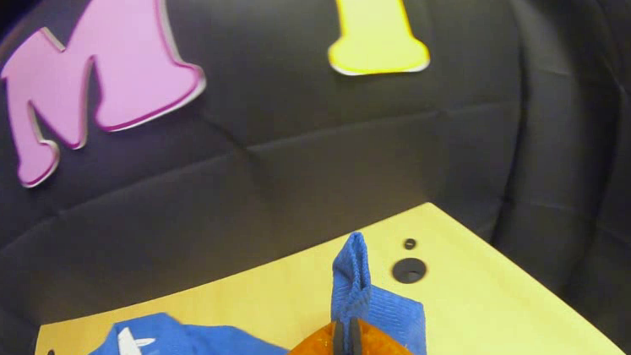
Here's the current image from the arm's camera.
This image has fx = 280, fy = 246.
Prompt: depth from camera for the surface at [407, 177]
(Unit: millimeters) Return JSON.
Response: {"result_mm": 468}

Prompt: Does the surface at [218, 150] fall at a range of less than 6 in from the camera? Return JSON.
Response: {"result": false}

